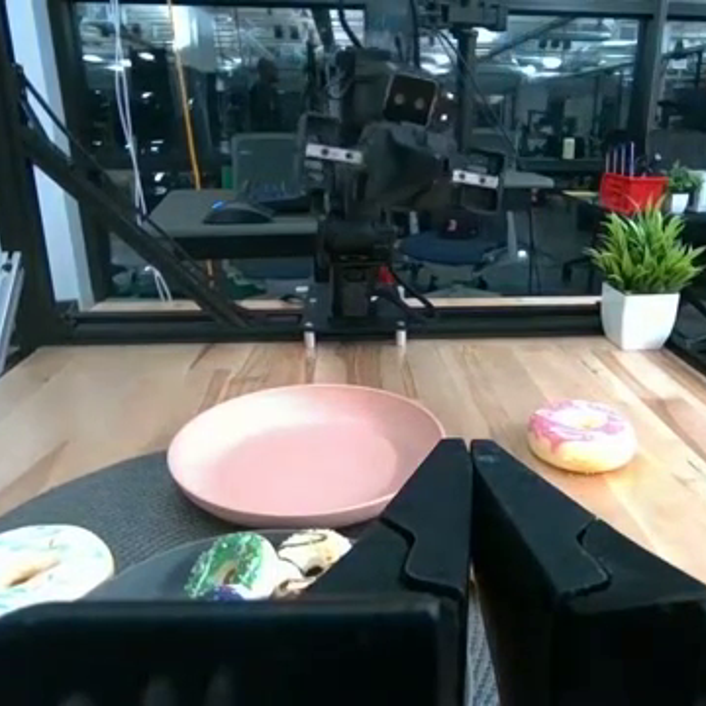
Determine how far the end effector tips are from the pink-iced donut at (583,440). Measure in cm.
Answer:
38.9 cm.
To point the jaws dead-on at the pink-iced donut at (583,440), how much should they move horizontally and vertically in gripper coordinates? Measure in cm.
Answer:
11.9 cm right / 17.1 cm down.
